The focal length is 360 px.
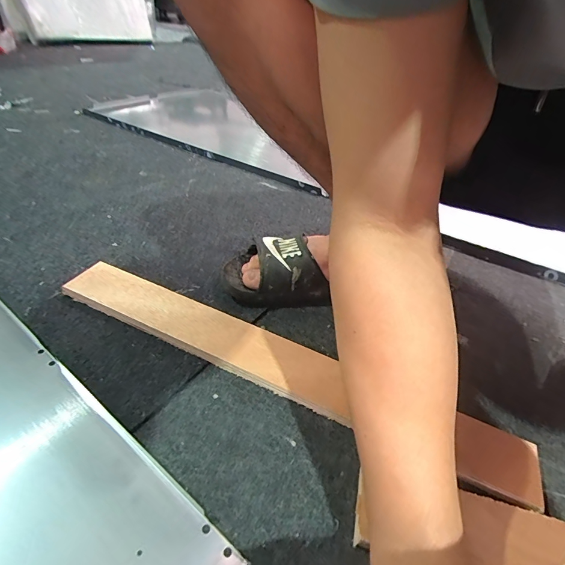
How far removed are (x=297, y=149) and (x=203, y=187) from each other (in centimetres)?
39.0

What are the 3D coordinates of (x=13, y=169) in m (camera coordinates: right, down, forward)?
(-0.495, -0.209, 0.654)

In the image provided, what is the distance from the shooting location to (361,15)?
185 millimetres

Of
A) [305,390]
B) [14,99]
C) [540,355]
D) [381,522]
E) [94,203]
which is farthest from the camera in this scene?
[14,99]

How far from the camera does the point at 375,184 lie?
0.225m

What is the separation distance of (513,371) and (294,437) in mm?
286

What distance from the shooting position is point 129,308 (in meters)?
0.420

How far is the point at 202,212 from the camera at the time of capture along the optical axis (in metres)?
0.636

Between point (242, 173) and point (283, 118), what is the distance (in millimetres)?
480

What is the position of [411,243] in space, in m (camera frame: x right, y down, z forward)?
(0.091, -0.027, 0.252)

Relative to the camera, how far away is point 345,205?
0.248 metres

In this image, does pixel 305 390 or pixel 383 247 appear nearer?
pixel 383 247

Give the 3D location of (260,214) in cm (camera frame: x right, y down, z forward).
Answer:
(-4.0, -12.4, 65.0)

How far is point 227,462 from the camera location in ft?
1.032

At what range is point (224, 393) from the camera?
1.200 ft

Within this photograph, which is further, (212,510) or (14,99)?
(14,99)

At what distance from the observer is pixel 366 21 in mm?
185

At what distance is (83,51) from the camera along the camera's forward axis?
1.453m

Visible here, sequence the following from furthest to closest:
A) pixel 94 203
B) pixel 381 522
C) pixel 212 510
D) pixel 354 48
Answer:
pixel 94 203 → pixel 212 510 → pixel 381 522 → pixel 354 48

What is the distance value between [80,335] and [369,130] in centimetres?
36.2

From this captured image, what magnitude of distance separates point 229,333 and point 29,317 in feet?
0.739

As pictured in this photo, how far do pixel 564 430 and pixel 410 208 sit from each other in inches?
12.82

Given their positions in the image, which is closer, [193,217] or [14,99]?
[193,217]
